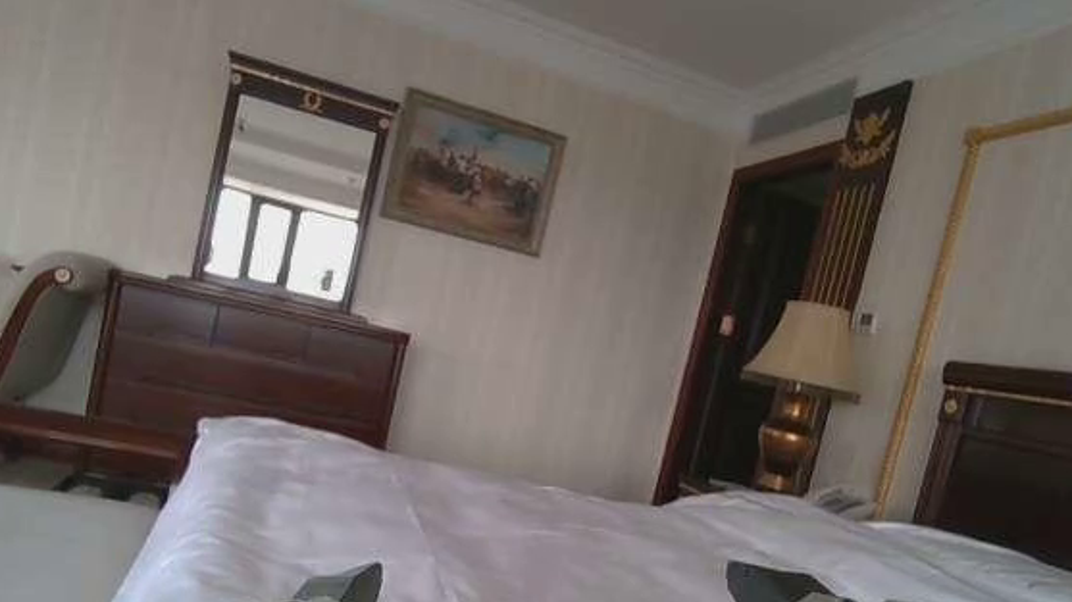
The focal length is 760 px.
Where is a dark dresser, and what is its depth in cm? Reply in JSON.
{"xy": [189, 351], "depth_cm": 297.2}
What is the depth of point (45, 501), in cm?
141.8
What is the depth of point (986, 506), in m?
2.24
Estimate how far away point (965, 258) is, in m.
2.54
